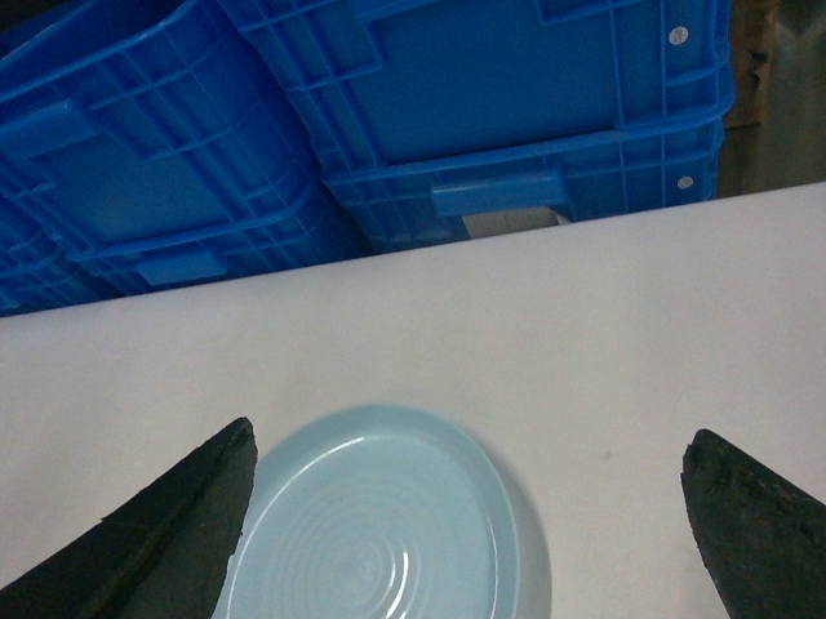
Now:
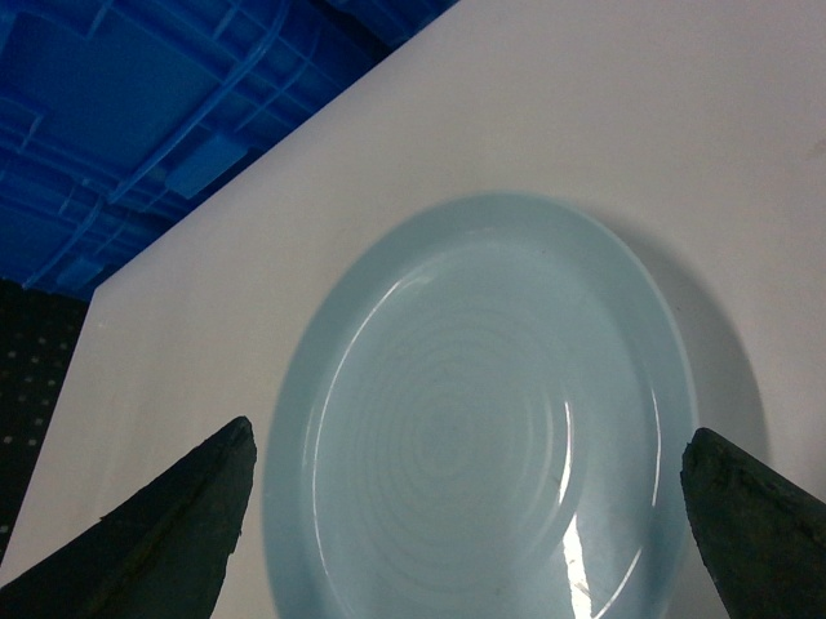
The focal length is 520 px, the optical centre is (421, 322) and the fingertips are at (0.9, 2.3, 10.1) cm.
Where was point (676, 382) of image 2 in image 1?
[511, 576]
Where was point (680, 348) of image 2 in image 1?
[517, 556]
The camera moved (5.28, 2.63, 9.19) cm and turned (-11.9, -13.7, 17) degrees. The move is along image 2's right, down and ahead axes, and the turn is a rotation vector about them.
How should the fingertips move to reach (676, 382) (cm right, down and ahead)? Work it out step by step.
Same point in image 1: (511, 576)
Lens distortion: small, but the shift is too small to rely on once the turn is undone
Depth by eye: about 13.7 cm
Right of the camera = (x - centre x) * depth / focal length = (676 - 421) * 13.7 / 520 = 6.7 cm
Down from the camera = (y - centre y) * depth / focal length = (382 - 322) * 13.7 / 520 = 1.6 cm
From the fingertips = (right, down, depth) - fingertips = (6.7, 1.6, 13.7) - (0.9, 2.3, 10.1) = (5.8, -0.7, 3.6) cm
Would closing now pinch that exact spot? no
